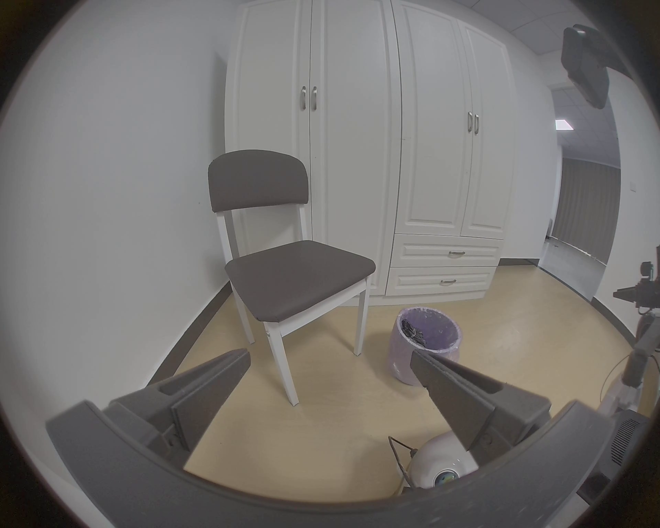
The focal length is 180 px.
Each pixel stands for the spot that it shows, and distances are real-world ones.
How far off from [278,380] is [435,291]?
96.9 cm

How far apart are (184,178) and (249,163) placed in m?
0.450

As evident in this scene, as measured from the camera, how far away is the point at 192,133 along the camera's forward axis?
25.15 inches

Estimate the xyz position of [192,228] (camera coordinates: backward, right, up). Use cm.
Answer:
(-76.4, -70.2, 18.5)

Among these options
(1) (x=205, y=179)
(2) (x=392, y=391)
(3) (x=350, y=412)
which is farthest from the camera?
(1) (x=205, y=179)

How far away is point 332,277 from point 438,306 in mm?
905

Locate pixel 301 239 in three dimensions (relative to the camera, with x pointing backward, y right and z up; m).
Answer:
(-0.785, -0.127, 0.112)

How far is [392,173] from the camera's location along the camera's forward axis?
2.359 feet

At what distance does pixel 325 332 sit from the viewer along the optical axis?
0.850m

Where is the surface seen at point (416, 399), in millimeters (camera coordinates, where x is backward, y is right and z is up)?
(-511, 312, -489)

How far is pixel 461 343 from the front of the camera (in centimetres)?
72.4

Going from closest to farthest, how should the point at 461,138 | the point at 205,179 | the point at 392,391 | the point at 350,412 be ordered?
the point at 350,412 → the point at 392,391 → the point at 461,138 → the point at 205,179

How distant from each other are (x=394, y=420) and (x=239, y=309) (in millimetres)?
710

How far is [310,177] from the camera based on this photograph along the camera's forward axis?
72.8 centimetres

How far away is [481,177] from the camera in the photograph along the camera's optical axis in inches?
27.46

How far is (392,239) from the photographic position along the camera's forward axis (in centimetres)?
85.1

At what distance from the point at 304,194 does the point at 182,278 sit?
693mm

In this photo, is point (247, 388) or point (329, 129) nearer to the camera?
point (247, 388)

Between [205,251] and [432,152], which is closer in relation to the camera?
[432,152]

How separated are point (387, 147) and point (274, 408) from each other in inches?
43.84

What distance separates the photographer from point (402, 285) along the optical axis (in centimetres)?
96.5

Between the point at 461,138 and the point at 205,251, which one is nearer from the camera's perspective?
the point at 461,138

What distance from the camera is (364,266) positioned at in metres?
0.520
